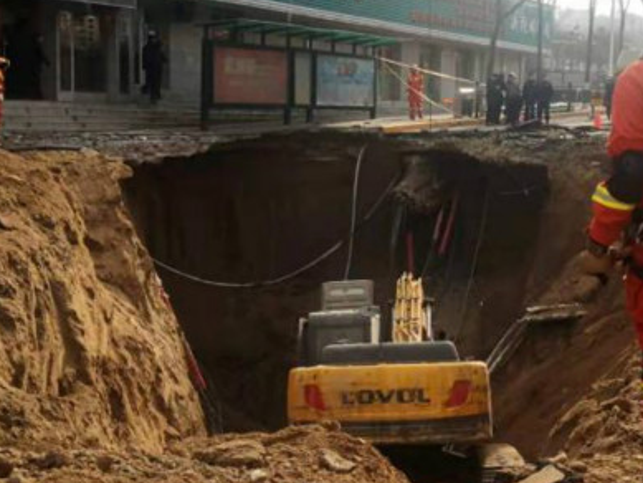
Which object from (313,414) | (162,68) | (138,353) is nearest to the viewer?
(313,414)

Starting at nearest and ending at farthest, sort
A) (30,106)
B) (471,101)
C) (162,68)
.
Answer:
(30,106) < (162,68) < (471,101)

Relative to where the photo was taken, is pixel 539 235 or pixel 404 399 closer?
pixel 404 399

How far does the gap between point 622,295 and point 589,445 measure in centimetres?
507

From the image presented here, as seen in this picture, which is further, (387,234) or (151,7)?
(151,7)

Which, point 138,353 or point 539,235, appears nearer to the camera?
point 138,353

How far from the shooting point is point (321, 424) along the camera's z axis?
614cm

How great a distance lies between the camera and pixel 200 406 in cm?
1039

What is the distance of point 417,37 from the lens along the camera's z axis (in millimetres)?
35563

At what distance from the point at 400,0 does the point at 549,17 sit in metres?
16.6

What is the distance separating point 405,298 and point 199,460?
5.83 metres

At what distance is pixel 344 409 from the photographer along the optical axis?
740cm

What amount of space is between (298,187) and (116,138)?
10.9 feet

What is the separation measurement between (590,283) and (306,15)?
19.2 m

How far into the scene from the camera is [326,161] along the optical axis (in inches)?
670

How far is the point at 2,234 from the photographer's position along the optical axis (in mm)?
8118

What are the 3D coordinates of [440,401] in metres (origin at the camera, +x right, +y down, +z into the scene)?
(0.90, 1.20, 7.43)

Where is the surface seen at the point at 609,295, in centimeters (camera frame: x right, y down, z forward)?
(329, 62, 1115)

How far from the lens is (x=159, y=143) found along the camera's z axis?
15.1 meters

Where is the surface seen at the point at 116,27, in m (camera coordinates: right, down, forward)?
(-4.97, -5.21, 24.18)

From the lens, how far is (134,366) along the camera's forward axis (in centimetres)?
884

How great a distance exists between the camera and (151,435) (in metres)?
8.15

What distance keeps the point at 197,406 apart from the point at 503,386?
135 inches
